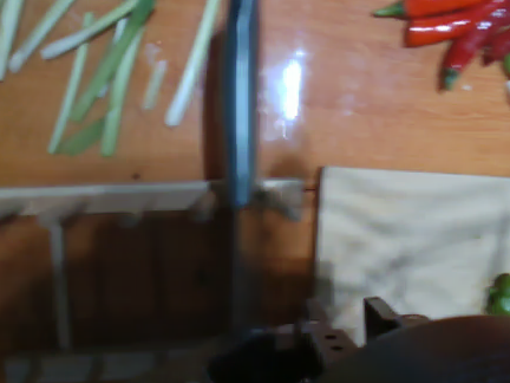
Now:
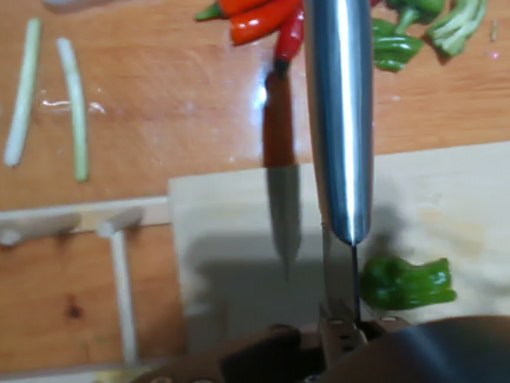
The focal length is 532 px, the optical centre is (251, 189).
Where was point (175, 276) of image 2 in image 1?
[311, 258]
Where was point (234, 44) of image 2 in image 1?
[405, 45]
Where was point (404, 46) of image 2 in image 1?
out of view
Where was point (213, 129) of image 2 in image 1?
[368, 125]
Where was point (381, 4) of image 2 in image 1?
out of view
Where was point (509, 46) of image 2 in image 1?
out of view
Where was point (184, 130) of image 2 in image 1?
[340, 121]
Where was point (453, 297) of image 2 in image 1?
out of view
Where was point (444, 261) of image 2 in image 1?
out of view
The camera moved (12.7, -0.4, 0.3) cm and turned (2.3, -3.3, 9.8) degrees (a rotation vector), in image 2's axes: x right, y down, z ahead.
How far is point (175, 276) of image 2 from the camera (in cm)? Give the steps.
In image 1: (311, 258)
Lens distortion: small
Corrected for the turn = (311, 258) rotated by (-2.3, 3.3, -9.8) degrees = (355, 266)
Shift in x = 355 - 175 = 180 px
Pixels from centre = 355 - 251 = 104 px
Depth = (focal length * move right - pixels from centre * move ahead) / shift = (532 * 12.7 - 104 * 0.3) / 180 = (6756.4 - 31.2) / 180 = 6725.2 / 180 = 37.4 cm
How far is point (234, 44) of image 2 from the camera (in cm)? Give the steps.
In image 1: (405, 45)
Lens distortion: small
Corrected for the turn = (405, 45) rotated by (-2.3, 3.3, -9.8) degrees = (411, 39)
Shift in x = 411 - 234 = 177 px
Pixels from centre = 411 - 251 = 160 px
Depth = (focal length * move right - pixels from centre * move ahead) / shift = (532 * 12.7 - 160 * 0.3) / 177 = (6756.4 - 48) / 177 = 6708.4 / 177 = 37.9 cm
